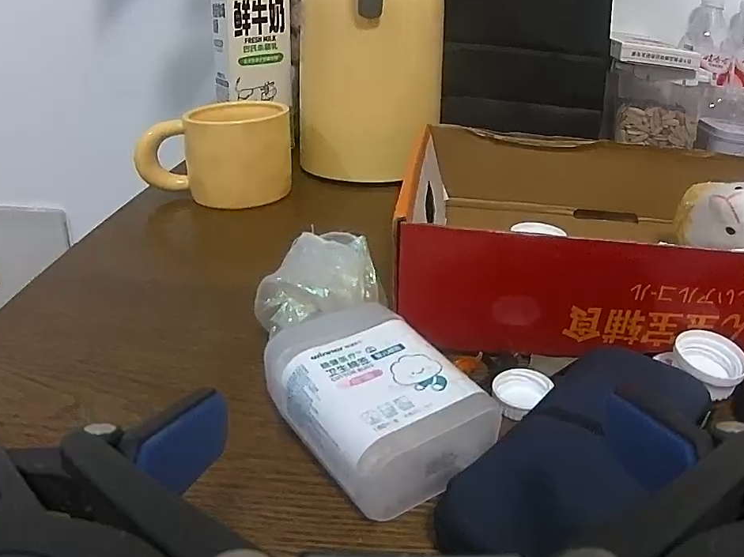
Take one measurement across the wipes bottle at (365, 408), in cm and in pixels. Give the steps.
True size ≈ 6.5 cm
Edge pixels: (313, 456), (433, 347)
Size in pixels = √((433 - 313)² + (456 - 347)²) = 162 px
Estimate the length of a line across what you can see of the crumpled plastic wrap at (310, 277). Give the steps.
True size ≈ 6.0 cm
Edge pixels: (256, 293), (371, 260)
Size in pixels = √((371 - 256)² + (293 - 260)²) = 120 px
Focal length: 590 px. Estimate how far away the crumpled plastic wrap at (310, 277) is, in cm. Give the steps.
Distance = focal length × true size / size in pixels = 590 × 6.0 / 120 = 29.5 cm
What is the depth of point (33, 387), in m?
0.257
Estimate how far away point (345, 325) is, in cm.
25.0
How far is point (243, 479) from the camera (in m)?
0.221
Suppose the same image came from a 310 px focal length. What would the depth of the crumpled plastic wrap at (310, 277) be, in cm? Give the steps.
Distance = focal length × true size / size in pixels = 310 × 6.0 / 120 = 15.5 cm
